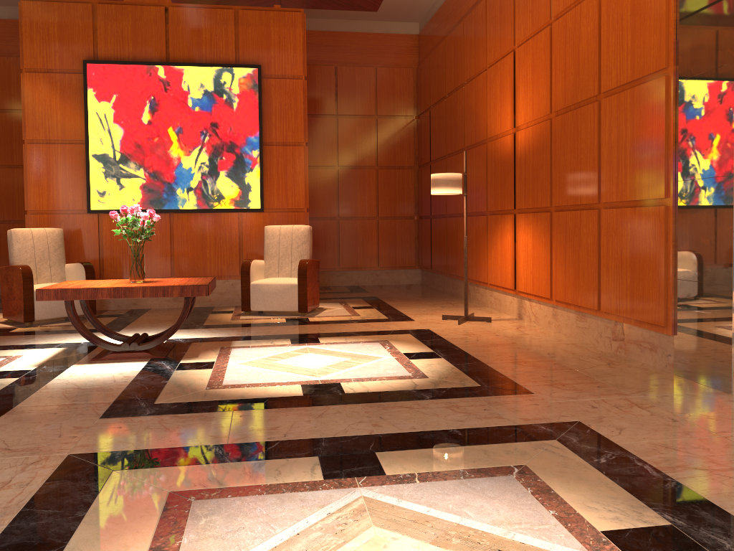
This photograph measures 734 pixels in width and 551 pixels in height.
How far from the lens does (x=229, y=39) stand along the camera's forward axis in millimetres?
7518

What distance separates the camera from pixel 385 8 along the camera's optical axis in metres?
9.45

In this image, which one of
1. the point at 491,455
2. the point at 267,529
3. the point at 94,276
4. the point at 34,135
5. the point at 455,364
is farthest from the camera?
the point at 34,135

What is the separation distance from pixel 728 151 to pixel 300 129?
5.15 metres

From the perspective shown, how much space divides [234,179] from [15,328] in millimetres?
2796

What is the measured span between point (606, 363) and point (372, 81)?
270 inches

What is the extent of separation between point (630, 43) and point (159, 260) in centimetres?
551

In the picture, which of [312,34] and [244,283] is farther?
[312,34]

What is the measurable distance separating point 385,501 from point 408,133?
27.7 ft

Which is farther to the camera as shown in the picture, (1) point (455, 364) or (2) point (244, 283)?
(2) point (244, 283)

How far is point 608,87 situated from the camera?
4.54 metres

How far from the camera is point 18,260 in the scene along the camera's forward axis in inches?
258

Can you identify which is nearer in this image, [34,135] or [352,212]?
[34,135]

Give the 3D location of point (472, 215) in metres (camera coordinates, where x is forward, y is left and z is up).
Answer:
(7.61, -1.27, 0.41)

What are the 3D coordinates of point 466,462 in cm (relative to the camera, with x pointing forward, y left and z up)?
(252, -40, -84)

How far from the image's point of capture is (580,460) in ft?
8.27

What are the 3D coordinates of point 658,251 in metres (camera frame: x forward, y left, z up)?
(4.00, -1.84, -0.01)

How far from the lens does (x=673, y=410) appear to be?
3.19m

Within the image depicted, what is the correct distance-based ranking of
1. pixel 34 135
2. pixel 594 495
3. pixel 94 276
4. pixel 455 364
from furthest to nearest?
pixel 34 135 > pixel 94 276 > pixel 455 364 > pixel 594 495

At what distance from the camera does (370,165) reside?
33.0ft

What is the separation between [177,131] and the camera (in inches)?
291

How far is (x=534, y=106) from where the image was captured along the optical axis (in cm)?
579

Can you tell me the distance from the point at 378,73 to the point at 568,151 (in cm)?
544
